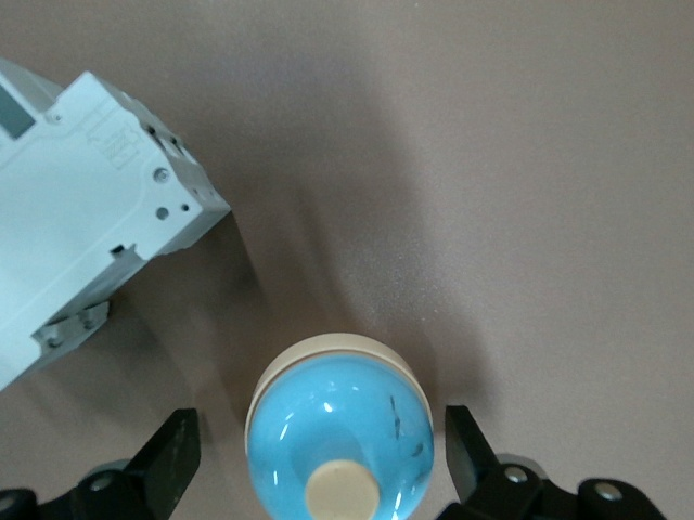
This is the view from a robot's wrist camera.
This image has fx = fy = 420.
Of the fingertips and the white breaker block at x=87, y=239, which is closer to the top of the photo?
The white breaker block at x=87, y=239 is nearer the top of the photo than the fingertips.
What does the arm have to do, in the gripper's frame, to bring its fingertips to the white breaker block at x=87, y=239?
Should be 55 mm left, 72 mm up and 51 mm back.
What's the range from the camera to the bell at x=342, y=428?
Approximately 115 mm.
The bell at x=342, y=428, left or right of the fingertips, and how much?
From here, 8 mm right.
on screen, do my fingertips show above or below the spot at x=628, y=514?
The fingertips appear above the spot at x=628, y=514 in the image.
